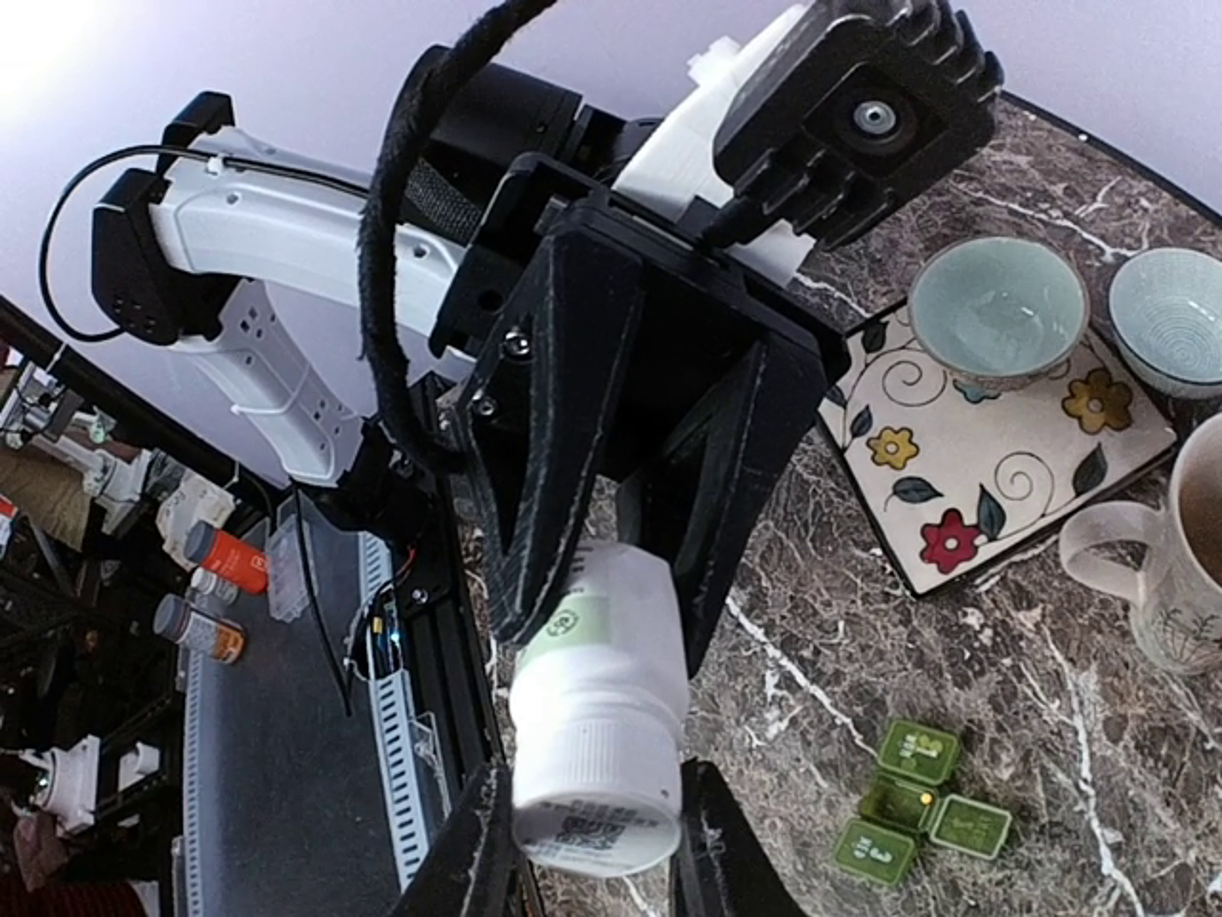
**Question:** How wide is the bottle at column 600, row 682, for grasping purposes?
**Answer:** roughly 3 centimeters

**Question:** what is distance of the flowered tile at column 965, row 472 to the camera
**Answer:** Approximately 37 centimeters.

